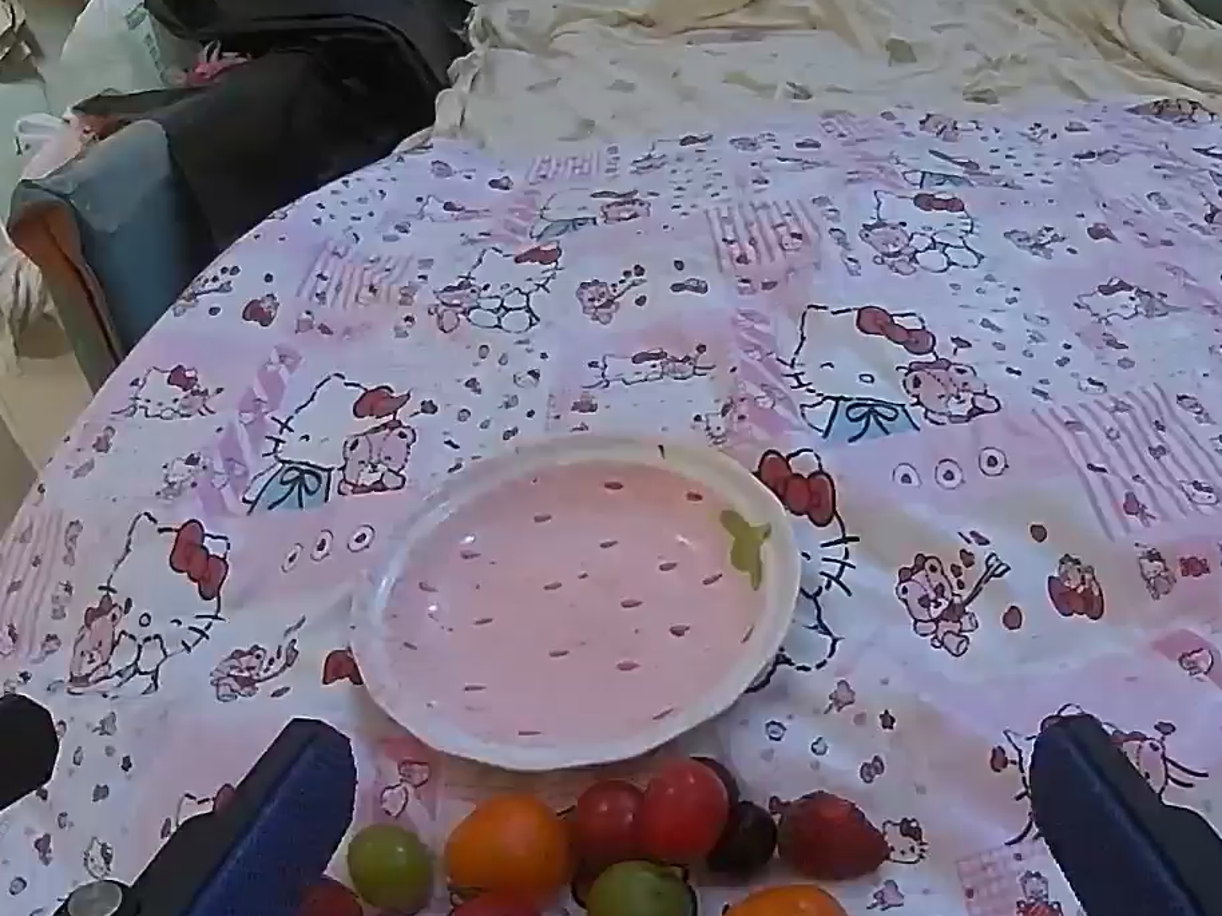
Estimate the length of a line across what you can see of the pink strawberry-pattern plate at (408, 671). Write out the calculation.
True span: about 19.7 cm
Edge pixels: (357, 665), (793, 537)
Span in pixels = sqrt((793 - 357)^2 + (665 - 537)^2) = 454 px
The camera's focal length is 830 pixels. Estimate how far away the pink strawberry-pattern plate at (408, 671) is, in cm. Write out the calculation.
Distance from the camera = focal length * true span / span in pixels = 830 * 19.7 / 454 = 36.0 cm
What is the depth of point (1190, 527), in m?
0.328
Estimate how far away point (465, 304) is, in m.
0.581
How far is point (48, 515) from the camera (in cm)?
39.6
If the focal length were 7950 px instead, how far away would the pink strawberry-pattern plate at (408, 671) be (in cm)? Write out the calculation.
Distance from the camera = focal length * true span / span in pixels = 7950 * 19.7 / 454 = 345.0 cm
